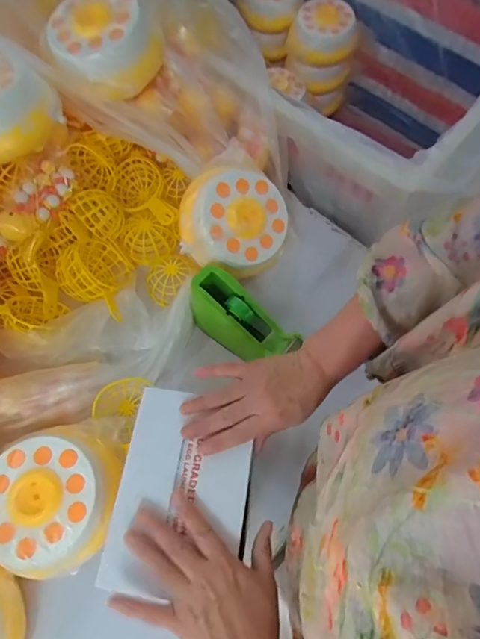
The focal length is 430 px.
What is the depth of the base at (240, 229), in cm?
72.0
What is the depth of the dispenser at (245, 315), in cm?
67.3
